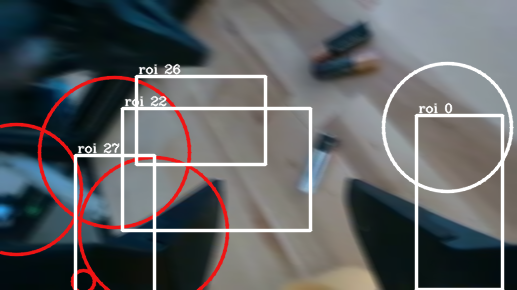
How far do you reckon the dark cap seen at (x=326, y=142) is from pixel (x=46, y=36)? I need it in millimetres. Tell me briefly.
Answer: Close to 188 millimetres.
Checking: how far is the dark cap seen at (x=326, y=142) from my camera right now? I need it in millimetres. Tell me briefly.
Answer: About 213 millimetres from the camera.
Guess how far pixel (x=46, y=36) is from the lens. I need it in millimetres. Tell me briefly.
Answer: 129 millimetres or so.
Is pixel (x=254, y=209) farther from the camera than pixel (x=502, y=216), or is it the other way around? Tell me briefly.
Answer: The farther one is pixel (x=254, y=209).
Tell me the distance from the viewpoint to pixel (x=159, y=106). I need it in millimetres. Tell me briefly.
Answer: Around 335 millimetres.
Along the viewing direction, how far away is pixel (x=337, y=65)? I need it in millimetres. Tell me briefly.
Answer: 205 millimetres or so.
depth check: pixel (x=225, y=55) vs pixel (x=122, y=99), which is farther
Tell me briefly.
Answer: I'd go with pixel (x=122, y=99).
